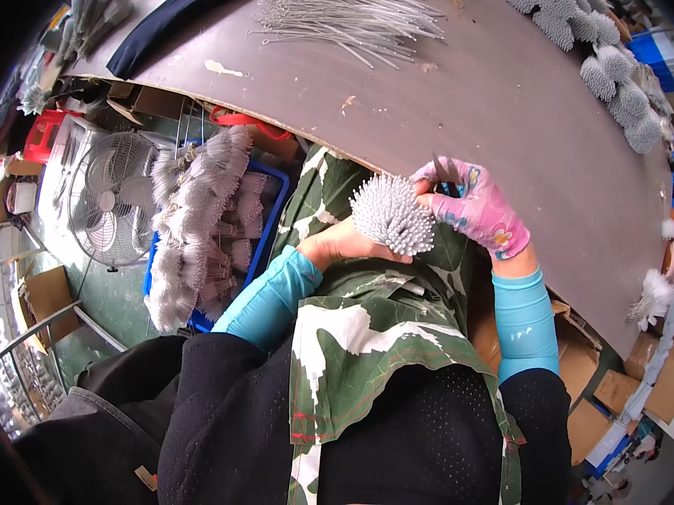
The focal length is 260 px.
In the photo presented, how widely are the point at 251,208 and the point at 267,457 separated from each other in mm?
687

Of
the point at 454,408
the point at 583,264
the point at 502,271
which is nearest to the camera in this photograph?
the point at 454,408

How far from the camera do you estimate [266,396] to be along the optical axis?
0.597 feet

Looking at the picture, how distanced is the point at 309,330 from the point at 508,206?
9.03 inches

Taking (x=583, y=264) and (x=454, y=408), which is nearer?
(x=454, y=408)

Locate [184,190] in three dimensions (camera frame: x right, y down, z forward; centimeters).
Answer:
(-38.5, -15.9, 55.3)

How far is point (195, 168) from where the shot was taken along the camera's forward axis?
542mm

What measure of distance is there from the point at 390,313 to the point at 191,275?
587 millimetres

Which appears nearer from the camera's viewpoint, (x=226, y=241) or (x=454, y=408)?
(x=454, y=408)

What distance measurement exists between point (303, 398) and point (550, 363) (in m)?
0.300

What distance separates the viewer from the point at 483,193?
22.0 cm

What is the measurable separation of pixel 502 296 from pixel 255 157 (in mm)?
914

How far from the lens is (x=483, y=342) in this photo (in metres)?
0.487

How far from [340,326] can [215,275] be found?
657mm

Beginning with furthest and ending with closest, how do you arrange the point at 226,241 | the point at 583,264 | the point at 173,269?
the point at 226,241 > the point at 173,269 > the point at 583,264

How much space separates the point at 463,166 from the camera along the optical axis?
0.225 metres

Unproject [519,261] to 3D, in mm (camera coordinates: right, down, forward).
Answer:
(195, 7, 227)

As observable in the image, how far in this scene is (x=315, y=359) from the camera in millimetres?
189

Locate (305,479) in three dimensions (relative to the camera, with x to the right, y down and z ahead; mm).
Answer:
(-24, 145, 118)

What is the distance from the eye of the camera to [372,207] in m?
0.265

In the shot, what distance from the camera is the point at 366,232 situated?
0.262 meters

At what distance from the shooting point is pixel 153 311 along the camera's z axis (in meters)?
0.587
